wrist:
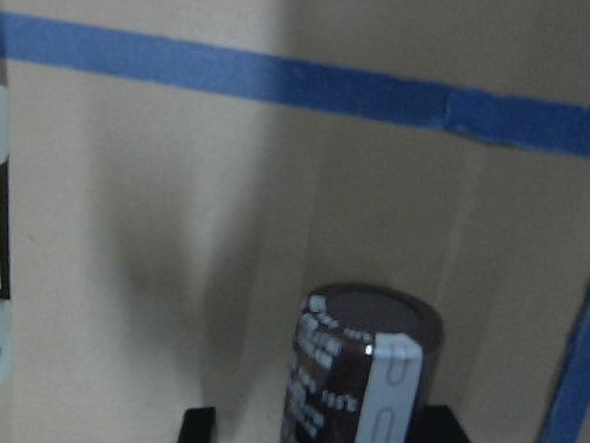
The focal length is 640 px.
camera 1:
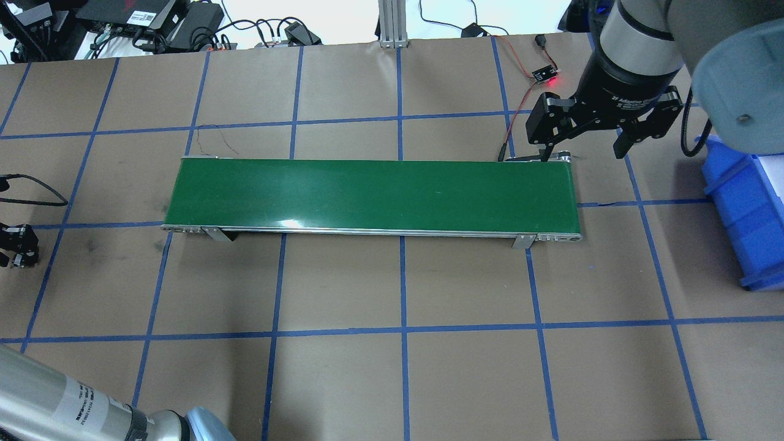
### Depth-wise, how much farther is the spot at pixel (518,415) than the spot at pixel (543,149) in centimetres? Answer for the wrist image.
2.0 cm

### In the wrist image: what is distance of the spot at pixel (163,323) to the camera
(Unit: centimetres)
15.6 cm

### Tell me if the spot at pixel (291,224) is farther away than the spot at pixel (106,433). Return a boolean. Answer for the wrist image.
false

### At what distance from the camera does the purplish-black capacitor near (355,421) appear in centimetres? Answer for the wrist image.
12.6 cm

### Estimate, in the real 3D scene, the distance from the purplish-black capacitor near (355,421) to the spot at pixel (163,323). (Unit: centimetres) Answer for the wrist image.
5.4 cm

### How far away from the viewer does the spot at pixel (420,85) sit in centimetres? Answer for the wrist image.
13.3 cm

